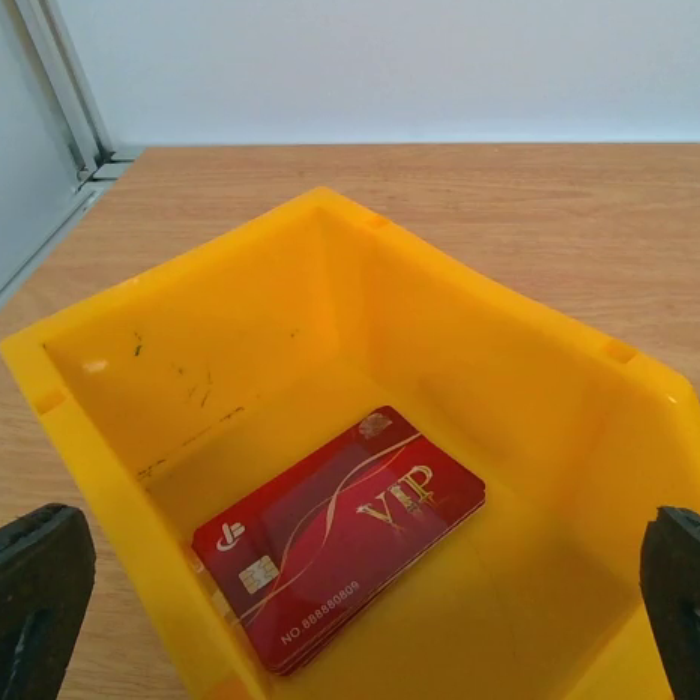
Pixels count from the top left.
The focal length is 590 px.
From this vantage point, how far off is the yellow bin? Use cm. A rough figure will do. 20 cm.
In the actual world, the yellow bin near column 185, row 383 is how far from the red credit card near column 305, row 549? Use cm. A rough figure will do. 7 cm.
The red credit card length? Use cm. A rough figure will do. 9 cm.
